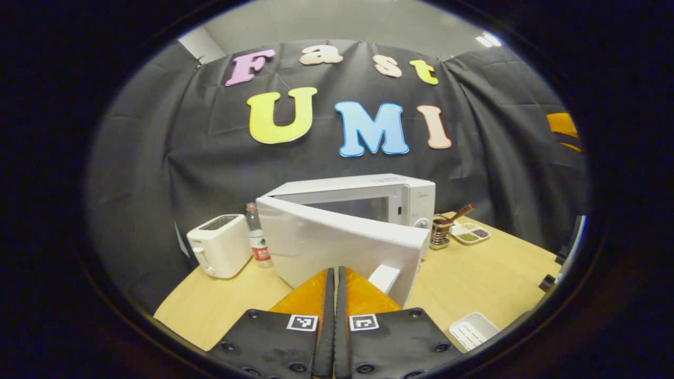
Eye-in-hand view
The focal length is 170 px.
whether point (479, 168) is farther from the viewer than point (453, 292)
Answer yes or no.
yes
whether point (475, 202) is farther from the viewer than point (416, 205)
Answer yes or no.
yes
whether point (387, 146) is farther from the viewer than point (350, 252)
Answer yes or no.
yes
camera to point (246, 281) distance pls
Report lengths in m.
0.39
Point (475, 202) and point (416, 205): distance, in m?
0.87
